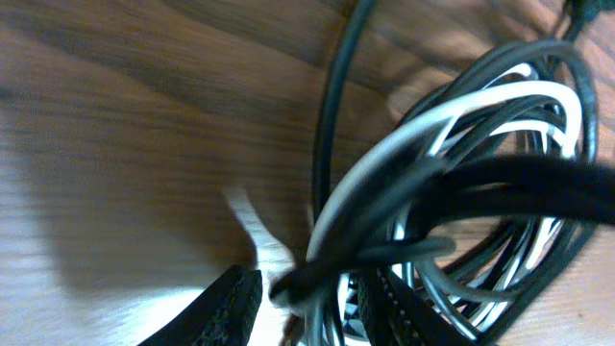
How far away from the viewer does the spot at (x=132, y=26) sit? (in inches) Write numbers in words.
three inches
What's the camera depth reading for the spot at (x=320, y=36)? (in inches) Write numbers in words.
three inches
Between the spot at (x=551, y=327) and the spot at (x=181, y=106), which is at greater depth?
the spot at (x=551, y=327)
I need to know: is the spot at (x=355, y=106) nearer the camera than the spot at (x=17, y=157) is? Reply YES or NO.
NO
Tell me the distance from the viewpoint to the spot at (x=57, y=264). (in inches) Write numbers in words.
three inches
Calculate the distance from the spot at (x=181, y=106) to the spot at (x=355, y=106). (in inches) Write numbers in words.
two inches
